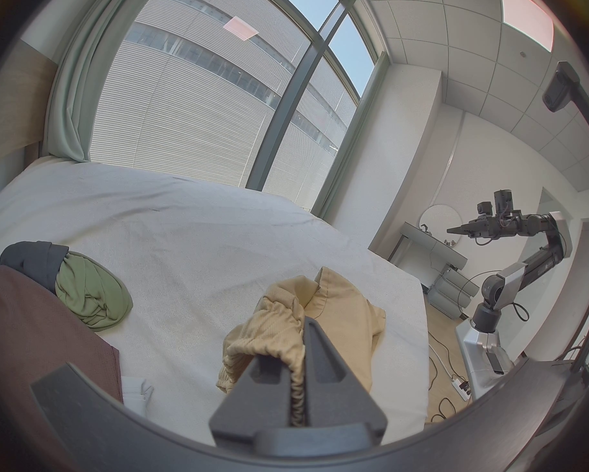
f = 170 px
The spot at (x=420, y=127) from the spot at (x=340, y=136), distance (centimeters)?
Approximately 103.8 centimeters.
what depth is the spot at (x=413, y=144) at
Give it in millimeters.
Approximately 1575 millimeters.
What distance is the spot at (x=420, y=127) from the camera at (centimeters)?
Approximately 149.7 centimeters.
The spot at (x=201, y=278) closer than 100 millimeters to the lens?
No.
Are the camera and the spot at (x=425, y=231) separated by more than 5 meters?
No.
